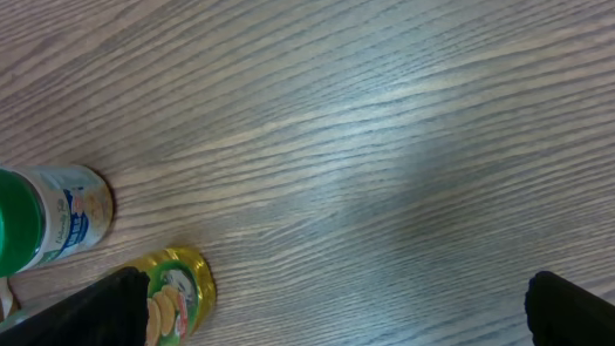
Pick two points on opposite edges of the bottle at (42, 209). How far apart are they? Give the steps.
Actual span ≈ 6.1 cm
Endpoints: (41, 166), (44, 262)
Span in pixels = √((44 - 41)² + (262 - 166)²) = 96 px
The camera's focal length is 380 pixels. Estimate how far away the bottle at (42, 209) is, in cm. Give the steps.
Depth = focal length × actual span / span in pixels = 380 × 6.1 / 96 = 24.1 cm
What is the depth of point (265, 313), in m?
0.27
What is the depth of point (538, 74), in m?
0.25
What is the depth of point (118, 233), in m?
0.29
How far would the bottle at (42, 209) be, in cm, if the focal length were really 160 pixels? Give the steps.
Depth = focal length × actual span / span in pixels = 160 × 6.1 / 96 = 10.2 cm
